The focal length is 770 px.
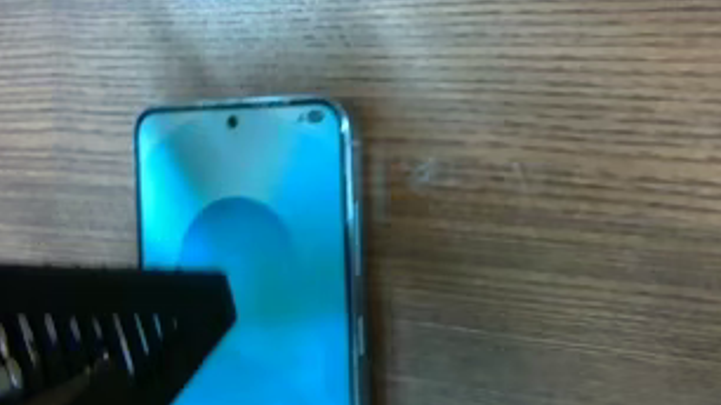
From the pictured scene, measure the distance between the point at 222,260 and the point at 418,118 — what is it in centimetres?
6.7

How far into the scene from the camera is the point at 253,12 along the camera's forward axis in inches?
8.57

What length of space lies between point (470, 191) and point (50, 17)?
0.487ft

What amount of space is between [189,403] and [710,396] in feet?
0.457

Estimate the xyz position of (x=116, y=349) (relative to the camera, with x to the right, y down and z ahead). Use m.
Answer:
(-0.051, 0.031, 0.178)

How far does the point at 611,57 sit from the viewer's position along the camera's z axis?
0.562ft

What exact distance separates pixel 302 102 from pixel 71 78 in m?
0.086

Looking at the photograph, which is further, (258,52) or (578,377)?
(258,52)

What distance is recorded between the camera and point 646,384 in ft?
0.571

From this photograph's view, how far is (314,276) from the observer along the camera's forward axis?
0.673 feet

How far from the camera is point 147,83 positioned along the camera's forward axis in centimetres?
23.7

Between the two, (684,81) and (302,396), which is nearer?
(684,81)

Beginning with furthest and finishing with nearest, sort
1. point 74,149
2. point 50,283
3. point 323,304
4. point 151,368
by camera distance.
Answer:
1. point 74,149
2. point 323,304
3. point 151,368
4. point 50,283

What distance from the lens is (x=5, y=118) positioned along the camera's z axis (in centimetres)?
26.5

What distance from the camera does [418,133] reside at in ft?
0.645

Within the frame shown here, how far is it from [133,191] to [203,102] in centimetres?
3.8

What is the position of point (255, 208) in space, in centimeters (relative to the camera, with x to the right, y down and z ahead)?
(-2.7, 0.1, 21.2)

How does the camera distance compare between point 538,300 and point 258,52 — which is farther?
point 258,52

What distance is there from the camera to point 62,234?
25.7 centimetres

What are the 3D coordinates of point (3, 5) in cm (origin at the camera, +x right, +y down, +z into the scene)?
(-11.2, -6.4, 26.3)

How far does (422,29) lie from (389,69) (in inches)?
0.54

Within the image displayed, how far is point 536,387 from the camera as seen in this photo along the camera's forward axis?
18.7cm

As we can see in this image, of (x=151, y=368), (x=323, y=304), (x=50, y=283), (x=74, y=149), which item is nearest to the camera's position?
(x=50, y=283)
